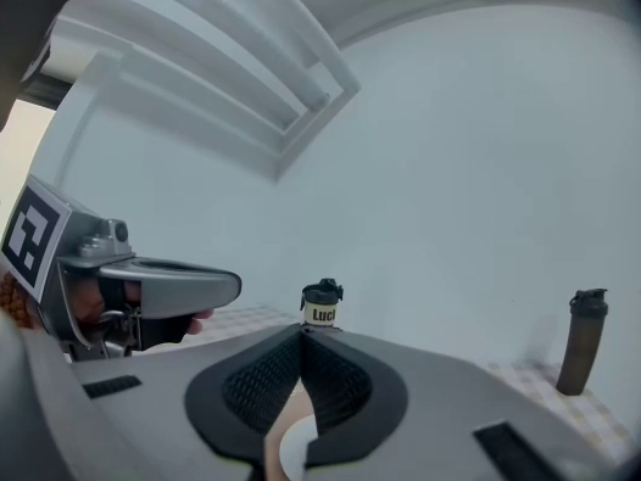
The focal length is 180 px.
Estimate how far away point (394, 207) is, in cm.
60.0
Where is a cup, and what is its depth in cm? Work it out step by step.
Pixel: (322, 303)
Edge pixels: (301, 302), (338, 302)
Size in the image = 338 - 301 = 37 px
Real size ≈ 9.0 cm
Depth = focal length · real size / size in the image = 180 · 9.0 / 37 = 43.8 cm
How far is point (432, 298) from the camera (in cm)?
47.1
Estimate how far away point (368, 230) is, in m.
0.649
